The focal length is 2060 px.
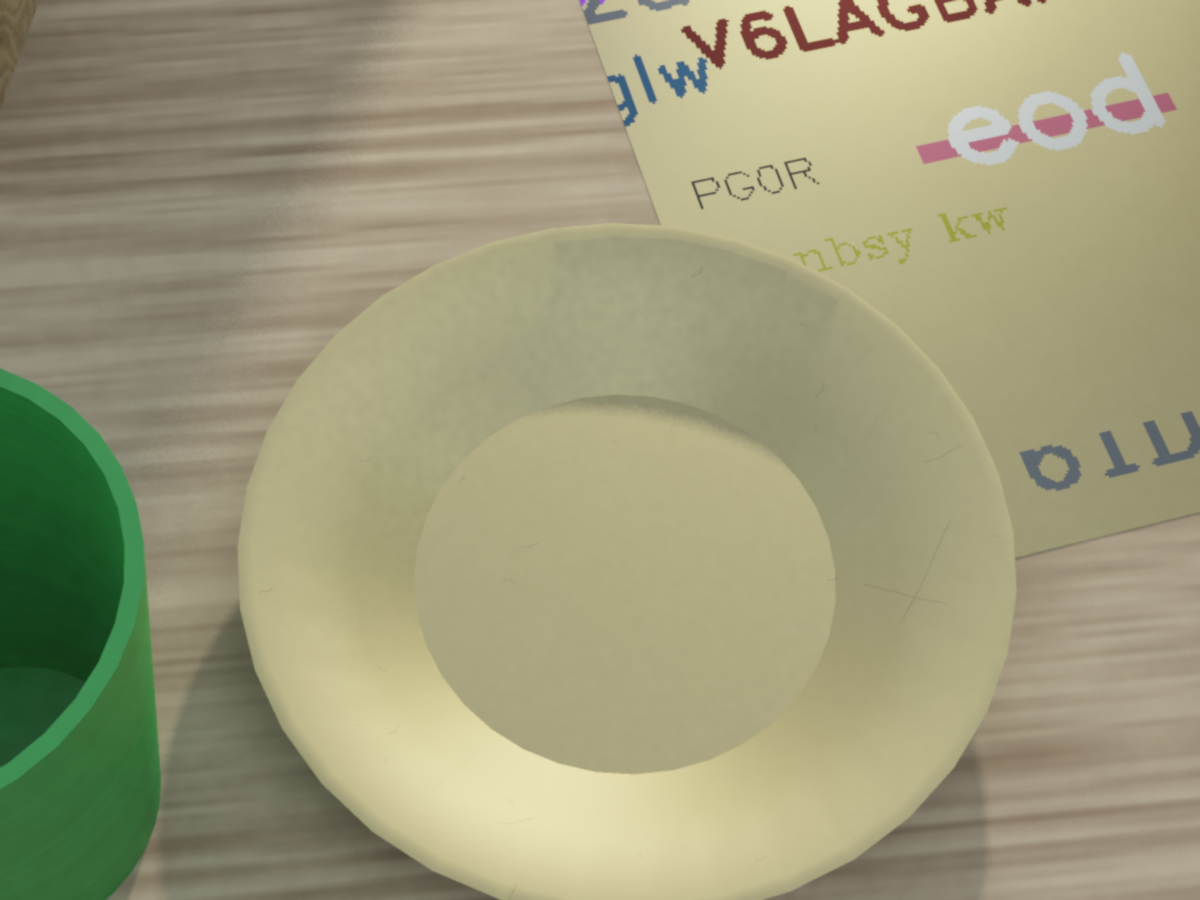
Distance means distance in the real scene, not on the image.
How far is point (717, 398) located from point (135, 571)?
0.161 m

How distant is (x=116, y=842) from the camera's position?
373 mm

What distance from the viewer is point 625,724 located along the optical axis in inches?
16.15

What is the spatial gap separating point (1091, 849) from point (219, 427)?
0.661ft

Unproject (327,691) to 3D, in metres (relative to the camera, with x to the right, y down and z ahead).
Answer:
(-0.053, 0.047, 0.399)

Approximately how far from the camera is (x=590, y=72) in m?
0.498

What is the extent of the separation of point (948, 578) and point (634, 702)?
6.8 centimetres

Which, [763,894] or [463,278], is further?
[463,278]

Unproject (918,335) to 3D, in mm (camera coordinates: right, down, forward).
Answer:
(71, -26, 463)

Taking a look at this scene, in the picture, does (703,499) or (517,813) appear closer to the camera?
(517,813)

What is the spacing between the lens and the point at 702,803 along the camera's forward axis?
0.397 metres

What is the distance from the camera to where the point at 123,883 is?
39.6 cm

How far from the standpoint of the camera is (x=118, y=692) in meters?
0.322

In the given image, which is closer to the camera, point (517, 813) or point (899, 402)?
point (517, 813)

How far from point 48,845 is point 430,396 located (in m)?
0.136

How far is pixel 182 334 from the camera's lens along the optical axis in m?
0.458

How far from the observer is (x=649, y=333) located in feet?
1.472
